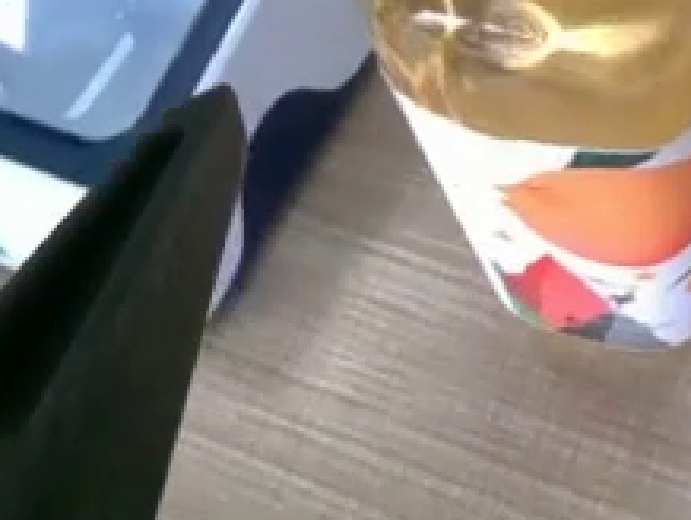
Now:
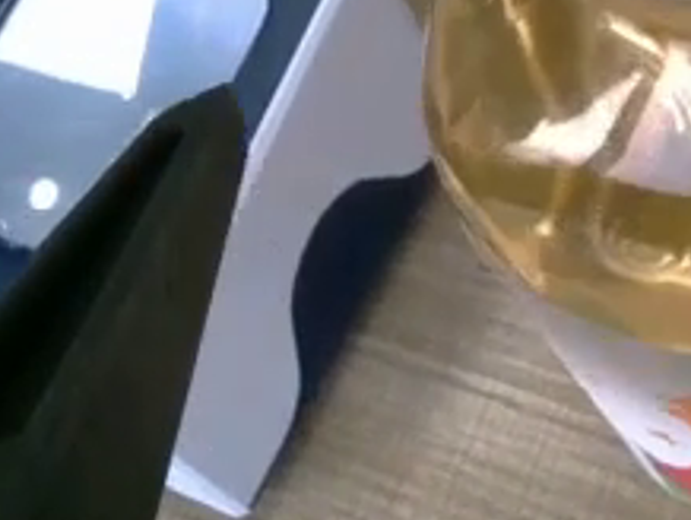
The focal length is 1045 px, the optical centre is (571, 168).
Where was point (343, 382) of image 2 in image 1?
[277, 246]
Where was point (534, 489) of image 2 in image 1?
[420, 323]
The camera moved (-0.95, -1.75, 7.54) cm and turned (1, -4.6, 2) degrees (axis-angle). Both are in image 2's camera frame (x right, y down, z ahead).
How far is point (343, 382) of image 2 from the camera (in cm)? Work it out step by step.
Same point in image 1: (277, 246)
Lens distortion: small
Without the rotation = (277, 246) rotated by (-1, 4.6, -2) degrees = (368, 271)
Disparity in y = 271 - 382 = -111 px
Pixels from centre = 271 - 168 = 103 px
Depth = (focal length · move down - pixels from centre · move ahead) / disparity = (1045 · (-1.75) - 103 · 7.54) / (-111) = (-1828.75 - 776.62) / (-111) = -2605.37 / (-111) = 23.5 cm
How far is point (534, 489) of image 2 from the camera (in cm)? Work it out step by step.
Same point in image 1: (420, 323)
Lens distortion: small
Without the rotation = (420, 323) rotated by (-1, 4.6, -2) degrees = (510, 344)
Disparity in y = 344 - 489 = -145 px
Pixels from centre = 344 - 168 = 176 px
Depth = (focal length · move down - pixels from centre · move ahead) / disparity = (1045 · (-1.75) - 176 · 7.54) / (-145) = (-1828.75 - 1327.04) / (-145) = -3155.79 / (-145) = 21.8 cm
